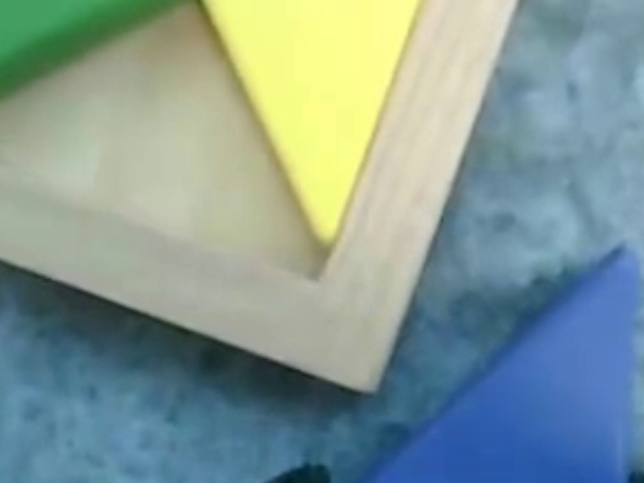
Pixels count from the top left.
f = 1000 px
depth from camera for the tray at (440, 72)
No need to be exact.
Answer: ~11 cm
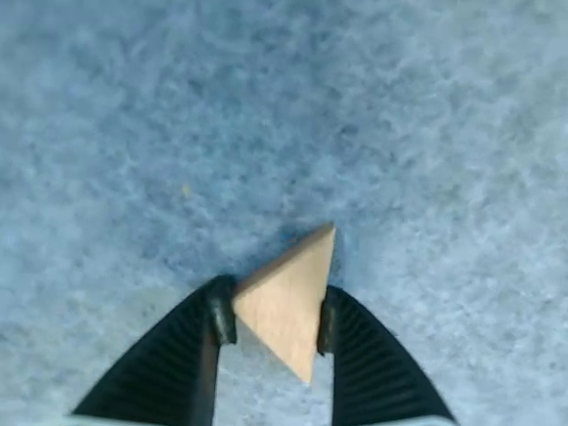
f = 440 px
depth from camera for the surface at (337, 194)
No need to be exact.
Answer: ~11 cm
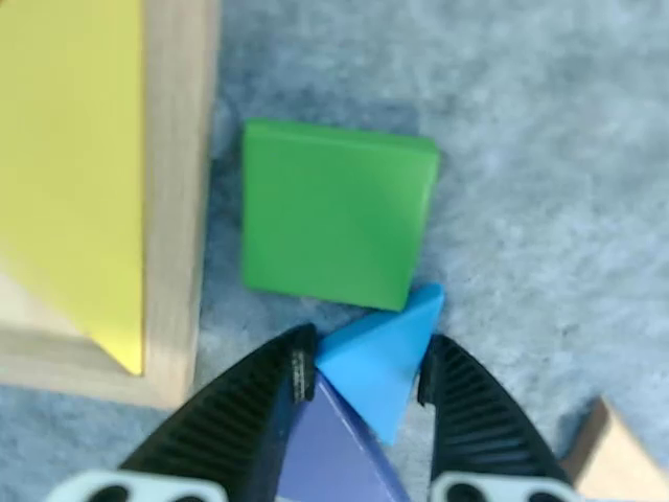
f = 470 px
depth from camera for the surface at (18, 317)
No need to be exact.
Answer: ~12 cm
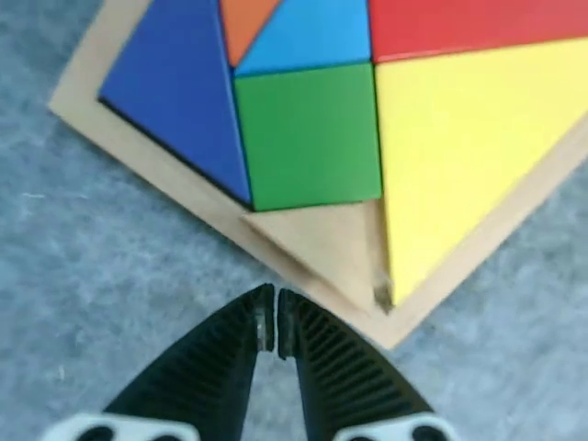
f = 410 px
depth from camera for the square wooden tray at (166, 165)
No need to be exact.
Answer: ~11 cm
